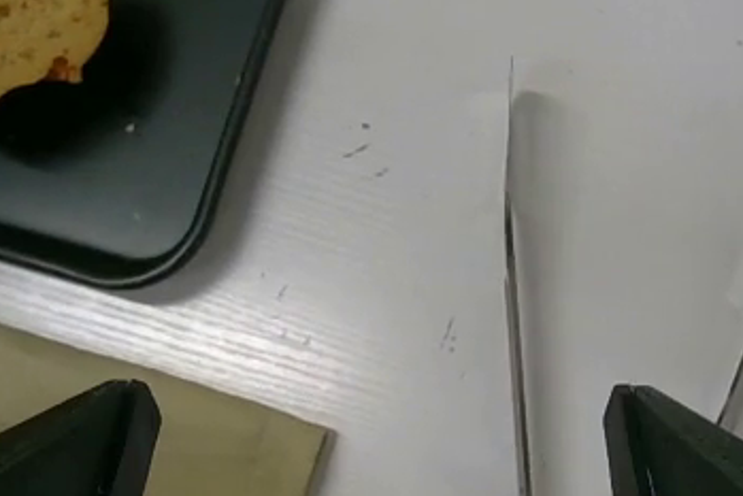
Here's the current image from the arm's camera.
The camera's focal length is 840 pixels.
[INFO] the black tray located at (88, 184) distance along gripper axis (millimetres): 187
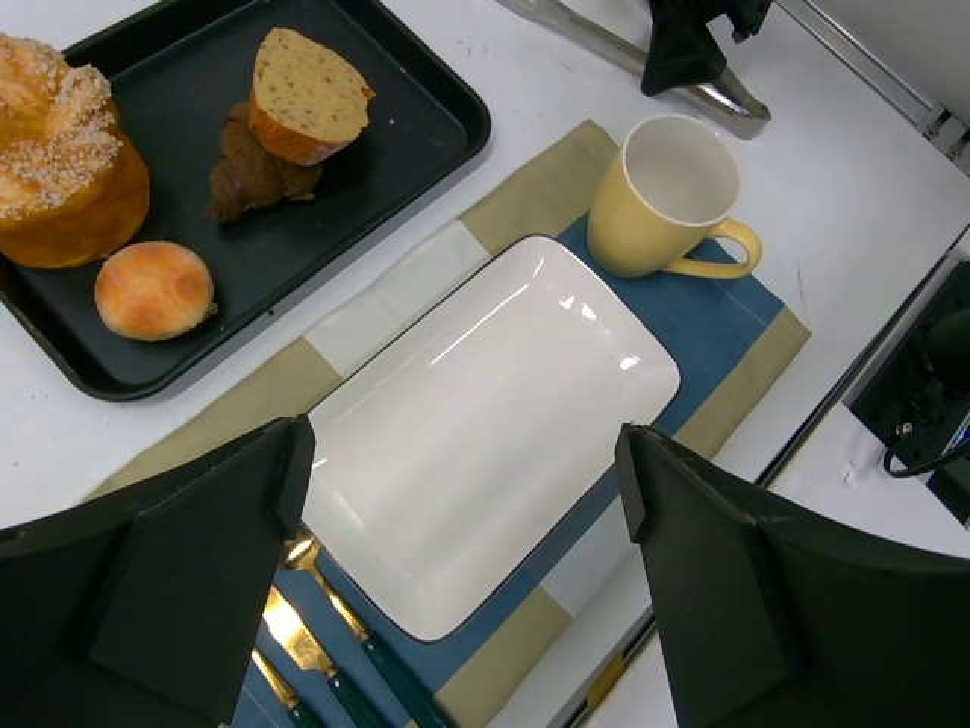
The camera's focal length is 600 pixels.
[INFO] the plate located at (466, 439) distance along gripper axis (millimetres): 127
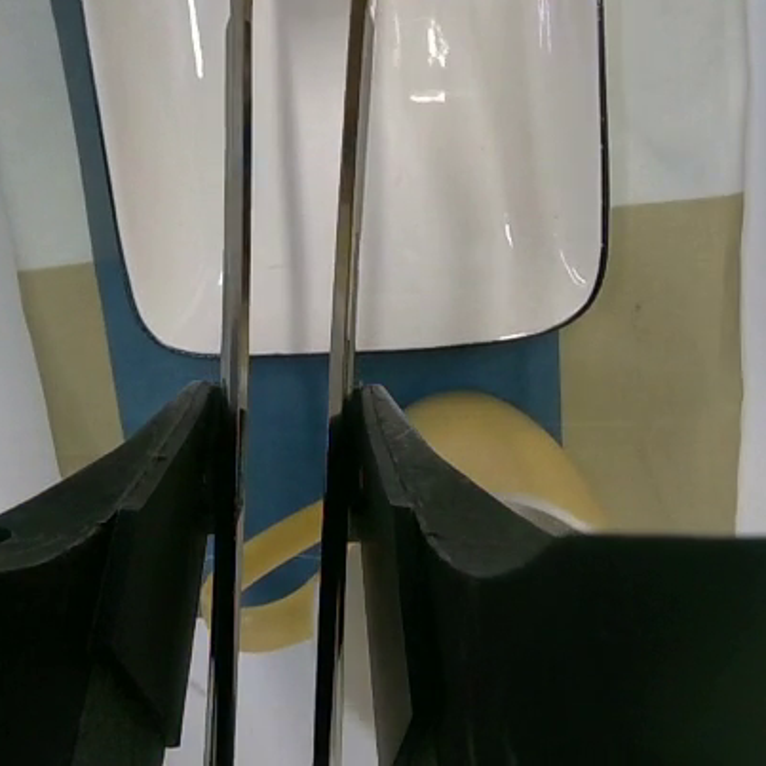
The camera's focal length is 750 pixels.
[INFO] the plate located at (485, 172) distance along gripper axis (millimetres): 100
